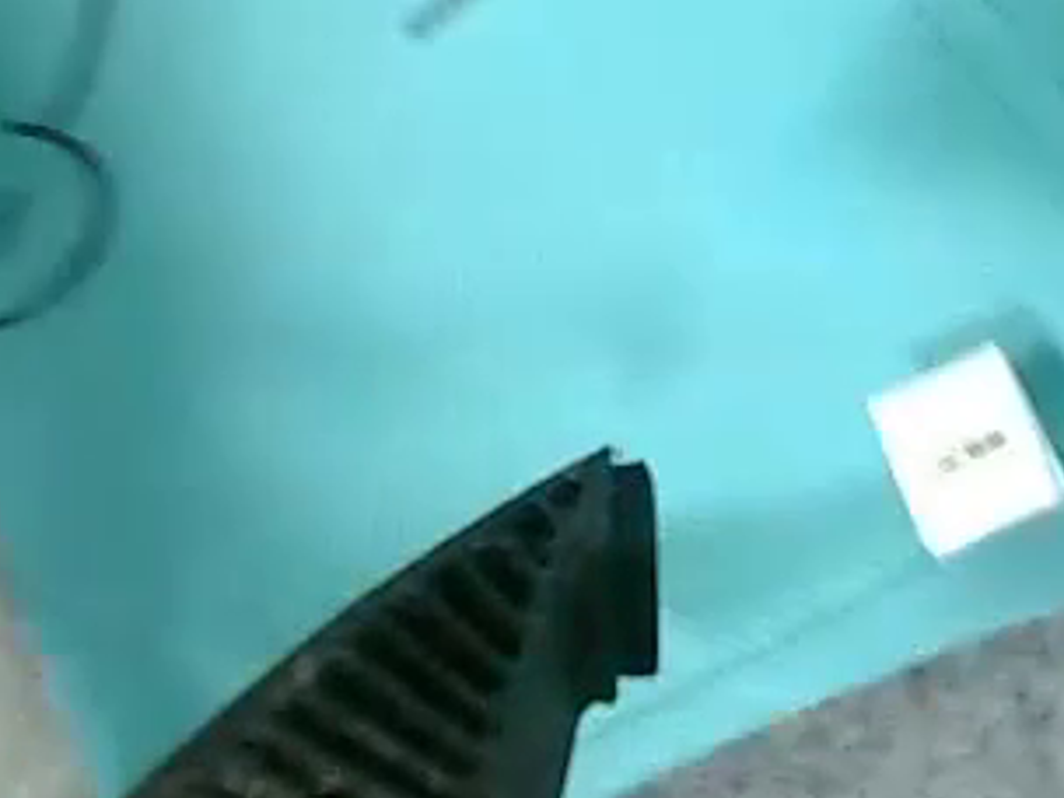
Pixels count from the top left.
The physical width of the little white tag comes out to 1.7 centimetres.
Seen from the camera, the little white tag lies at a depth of 16.4 centimetres.
